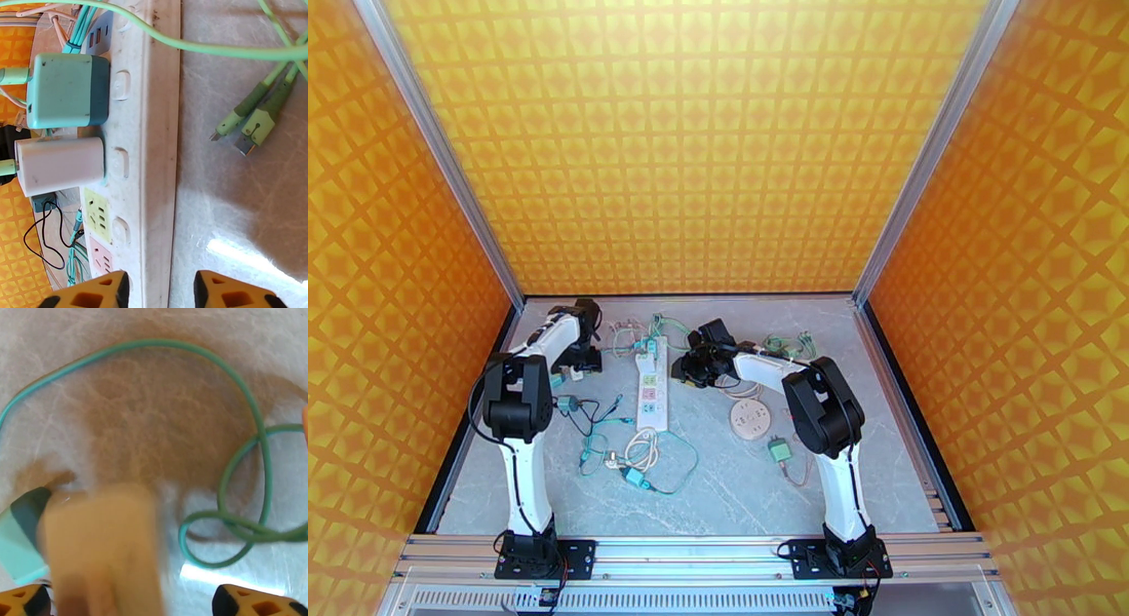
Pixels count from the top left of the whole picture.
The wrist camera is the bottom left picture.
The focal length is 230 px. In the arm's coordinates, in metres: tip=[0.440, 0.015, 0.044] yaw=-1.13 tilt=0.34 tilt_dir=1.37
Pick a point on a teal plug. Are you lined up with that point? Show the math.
Teal plug: pixel (14, 540)
Where the gripper would land: (148, 554)
Gap right in the picture ≈ -0.064 m
Gap up in the picture ≈ 0.012 m
Picture right, in the arm's axes = (cos(yaw), sin(yaw)) = (cos(-1.13), sin(-1.13)) = (0.427, -0.904)
Picture up, in the arm's axes = (-sin(yaw), cos(yaw)) = (0.904, 0.427)
Move = gap right · picture right + gap up · picture up = -0.064 · (0.427, -0.904) + 0.012 · (0.904, 0.427) = (-0.016, 0.063) m
New position = tip + move = (0.440, 0.015) + (-0.016, 0.063) = (0.424, 0.078) m
Length of the move = √((-0.016)² + 0.063²) = 0.065 m
Lined up (within 0.02 m)? 0.065 ≥ 0.02, so no
